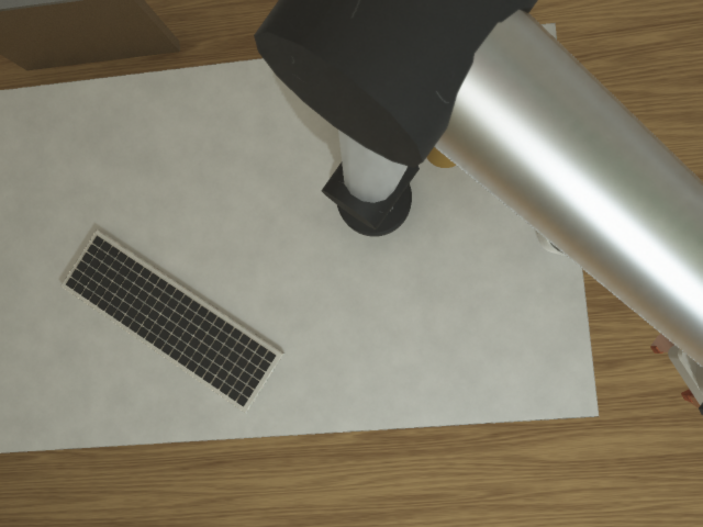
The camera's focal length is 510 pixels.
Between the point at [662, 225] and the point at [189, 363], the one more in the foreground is the point at [662, 225].
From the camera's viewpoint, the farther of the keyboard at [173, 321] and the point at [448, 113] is the keyboard at [173, 321].
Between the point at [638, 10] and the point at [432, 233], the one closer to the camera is the point at [432, 233].
